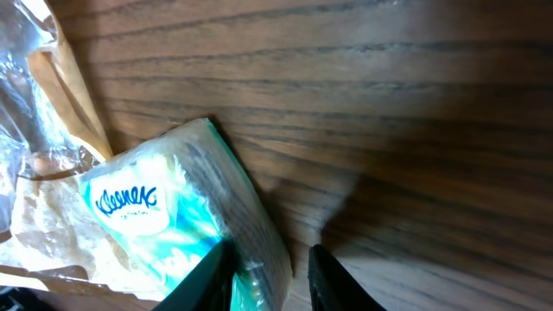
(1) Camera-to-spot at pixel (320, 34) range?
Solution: Estimated at 6.5 centimetres.
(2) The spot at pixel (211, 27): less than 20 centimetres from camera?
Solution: yes
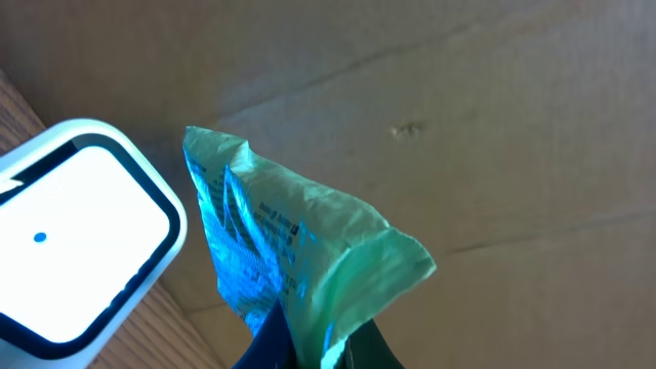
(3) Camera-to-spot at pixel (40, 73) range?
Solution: Estimated at 21.4 centimetres.
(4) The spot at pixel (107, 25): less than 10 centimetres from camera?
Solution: no
